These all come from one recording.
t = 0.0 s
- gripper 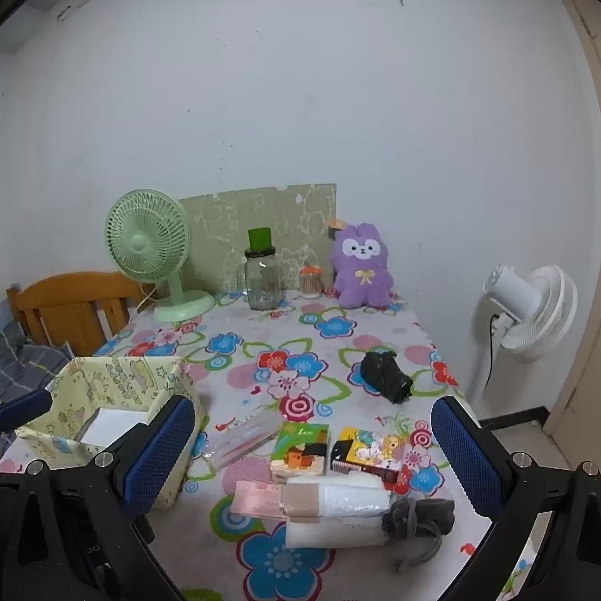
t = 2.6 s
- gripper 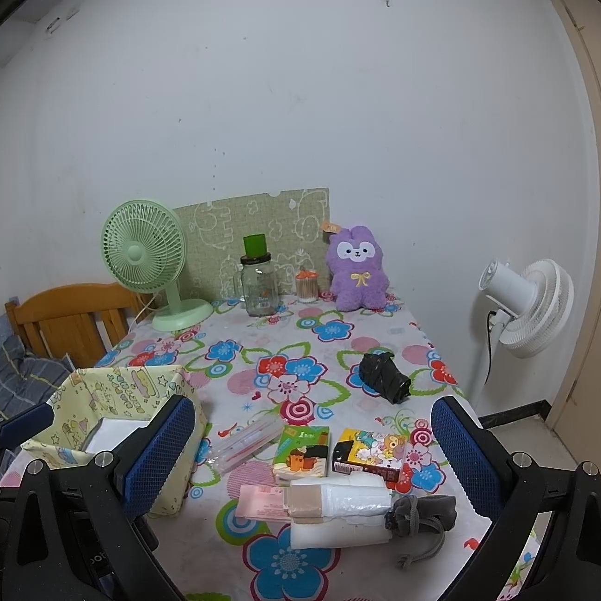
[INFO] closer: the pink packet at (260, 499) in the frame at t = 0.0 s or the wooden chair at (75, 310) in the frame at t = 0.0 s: the pink packet
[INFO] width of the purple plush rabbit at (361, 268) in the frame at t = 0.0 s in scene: 5.0 in
